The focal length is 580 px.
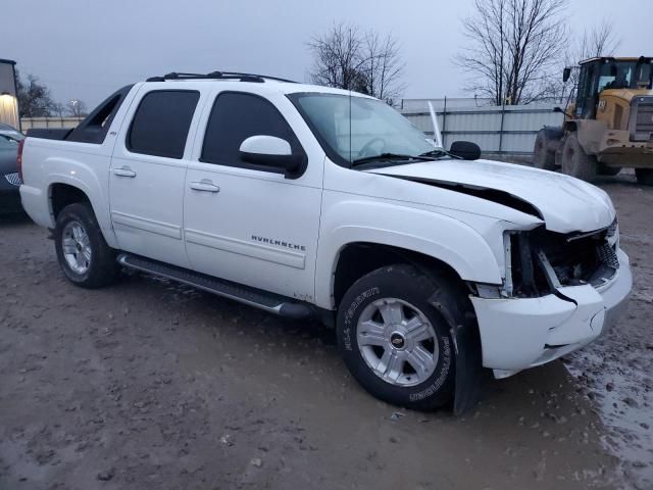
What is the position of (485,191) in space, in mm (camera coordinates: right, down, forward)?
(866, -292, 3143)

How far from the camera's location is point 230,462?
286 centimetres

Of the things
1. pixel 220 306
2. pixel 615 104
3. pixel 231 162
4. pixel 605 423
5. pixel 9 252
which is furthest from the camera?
pixel 615 104

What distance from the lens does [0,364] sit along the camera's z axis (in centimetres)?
387

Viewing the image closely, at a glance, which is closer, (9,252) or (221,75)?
(221,75)

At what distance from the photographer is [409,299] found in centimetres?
319

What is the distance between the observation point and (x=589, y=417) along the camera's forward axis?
11.0 feet

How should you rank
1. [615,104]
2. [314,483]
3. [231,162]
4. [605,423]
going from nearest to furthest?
[314,483] < [605,423] < [231,162] < [615,104]

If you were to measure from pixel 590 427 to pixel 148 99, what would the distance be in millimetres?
4026

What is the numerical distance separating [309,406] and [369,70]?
25.8 meters

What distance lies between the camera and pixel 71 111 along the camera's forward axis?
63.2m

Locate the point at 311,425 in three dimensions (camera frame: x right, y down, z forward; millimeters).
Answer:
(-83, 1005, 3215)

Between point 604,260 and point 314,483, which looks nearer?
point 314,483

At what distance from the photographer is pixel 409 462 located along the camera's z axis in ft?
9.51

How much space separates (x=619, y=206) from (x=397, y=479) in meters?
9.99

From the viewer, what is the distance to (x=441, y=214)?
302cm

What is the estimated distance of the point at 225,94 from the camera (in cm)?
419

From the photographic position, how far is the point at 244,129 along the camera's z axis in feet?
13.3

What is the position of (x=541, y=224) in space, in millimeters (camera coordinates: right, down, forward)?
(1088, -106, 2916)

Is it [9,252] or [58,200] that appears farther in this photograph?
[9,252]

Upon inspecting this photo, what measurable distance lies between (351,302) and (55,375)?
2003 millimetres

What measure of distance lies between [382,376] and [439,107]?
2293cm

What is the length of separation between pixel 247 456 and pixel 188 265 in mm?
1878
